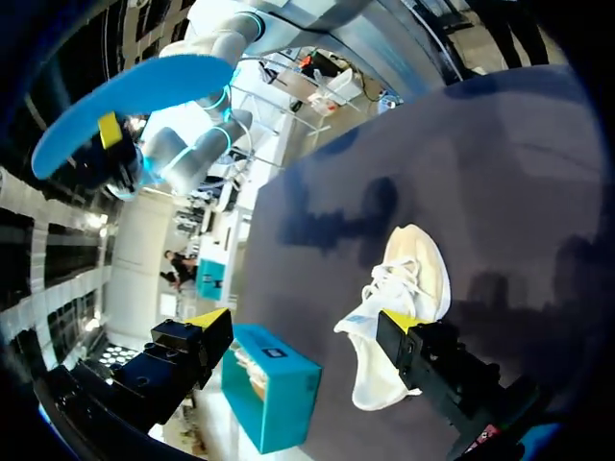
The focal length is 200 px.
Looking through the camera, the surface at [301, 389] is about 37 cm away.
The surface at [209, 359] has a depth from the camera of 7 cm.
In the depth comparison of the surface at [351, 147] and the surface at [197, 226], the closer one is the surface at [351, 147].
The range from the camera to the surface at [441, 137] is 30 cm.
